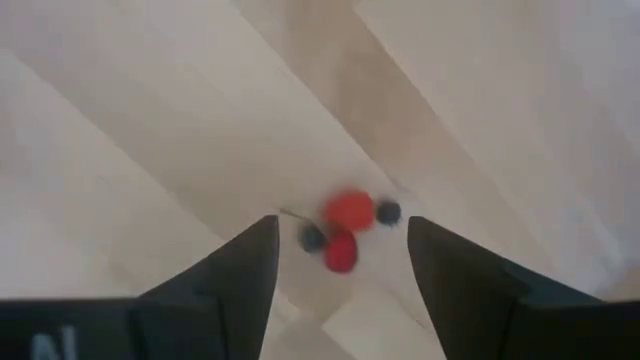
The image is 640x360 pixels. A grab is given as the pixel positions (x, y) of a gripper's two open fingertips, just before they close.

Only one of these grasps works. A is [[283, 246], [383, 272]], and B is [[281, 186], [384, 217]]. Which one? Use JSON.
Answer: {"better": "A", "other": "blocked"}

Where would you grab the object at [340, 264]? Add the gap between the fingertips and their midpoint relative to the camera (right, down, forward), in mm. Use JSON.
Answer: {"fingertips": [[322, 288], [364, 170]], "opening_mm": 75, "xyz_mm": [13, 29, 191]}

